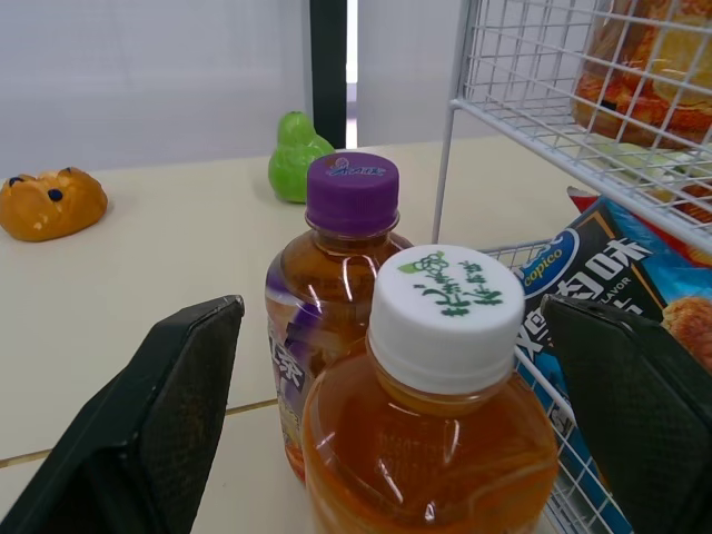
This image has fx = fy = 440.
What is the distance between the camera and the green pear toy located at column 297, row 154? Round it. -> From the look of it, the green pear toy located at column 297, row 154 is 43 centimetres from the camera.
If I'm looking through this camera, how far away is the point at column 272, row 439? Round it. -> The photo places the point at column 272, row 439 at a depth of 23 centimetres.
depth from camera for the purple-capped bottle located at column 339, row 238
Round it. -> Seen from the camera, the purple-capped bottle located at column 339, row 238 lies at a depth of 14 centimetres.
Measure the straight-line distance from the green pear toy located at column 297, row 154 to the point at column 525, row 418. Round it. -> In the real scene, the green pear toy located at column 297, row 154 and the point at column 525, row 418 are separated by 38 centimetres, point to point.
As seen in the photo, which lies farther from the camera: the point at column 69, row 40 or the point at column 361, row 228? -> Ranking the point at column 69, row 40 and the point at column 361, row 228 by depth, the farther comes out as the point at column 69, row 40.
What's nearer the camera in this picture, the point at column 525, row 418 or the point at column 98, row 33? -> Depth-wise, of the point at column 525, row 418 and the point at column 98, row 33, the nearer is the point at column 525, row 418.
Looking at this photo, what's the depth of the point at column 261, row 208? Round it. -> The depth of the point at column 261, row 208 is 44 centimetres.
